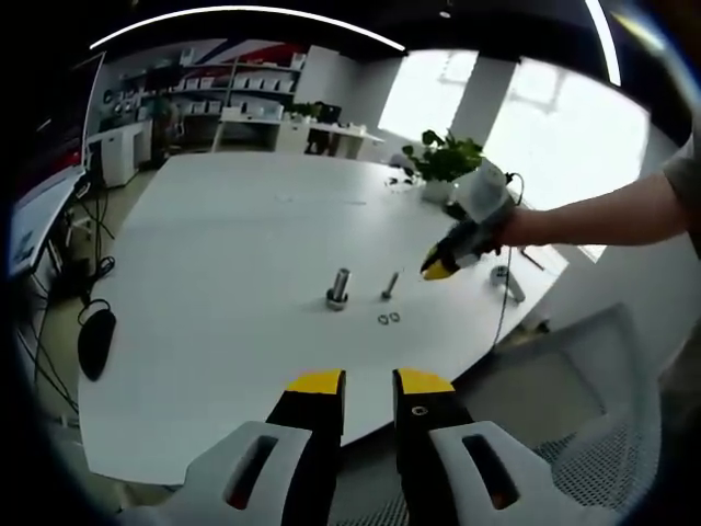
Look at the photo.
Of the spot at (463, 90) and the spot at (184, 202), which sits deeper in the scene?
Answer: spot at (463, 90)
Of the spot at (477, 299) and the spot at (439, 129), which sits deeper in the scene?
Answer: spot at (439, 129)
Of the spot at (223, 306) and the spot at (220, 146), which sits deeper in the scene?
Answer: spot at (220, 146)
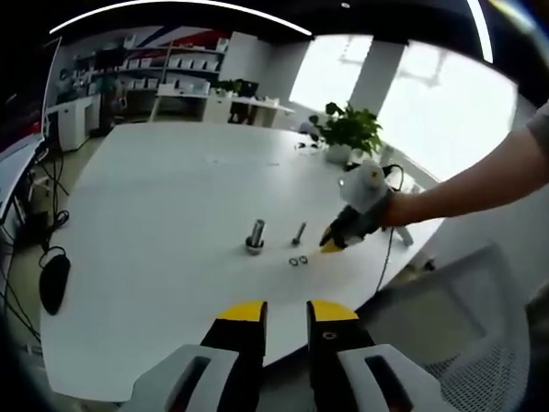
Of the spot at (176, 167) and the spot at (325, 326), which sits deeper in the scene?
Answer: spot at (176, 167)
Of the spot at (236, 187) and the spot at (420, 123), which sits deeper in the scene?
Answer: spot at (420, 123)
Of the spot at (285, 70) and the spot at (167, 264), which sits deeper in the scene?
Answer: spot at (285, 70)
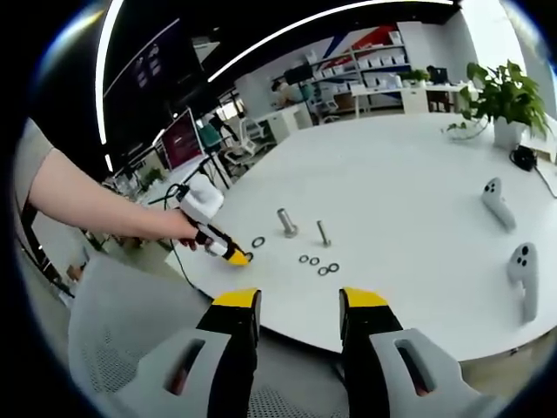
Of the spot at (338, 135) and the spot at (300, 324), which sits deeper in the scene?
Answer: spot at (338, 135)
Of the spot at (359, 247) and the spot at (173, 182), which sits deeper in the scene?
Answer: spot at (173, 182)
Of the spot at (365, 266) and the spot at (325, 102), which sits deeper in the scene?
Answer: spot at (325, 102)
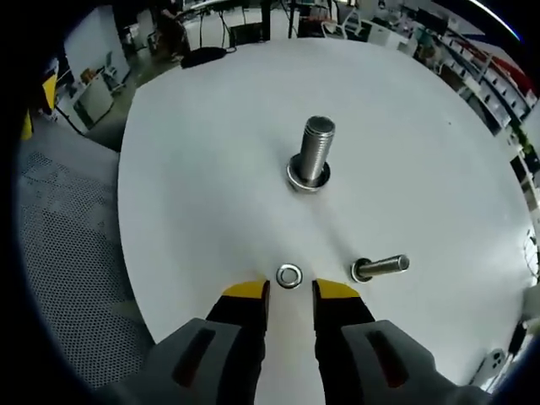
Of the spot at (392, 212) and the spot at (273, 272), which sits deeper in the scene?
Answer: spot at (392, 212)
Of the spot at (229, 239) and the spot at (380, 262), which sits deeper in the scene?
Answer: spot at (229, 239)
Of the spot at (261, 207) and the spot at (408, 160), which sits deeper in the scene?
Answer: spot at (408, 160)
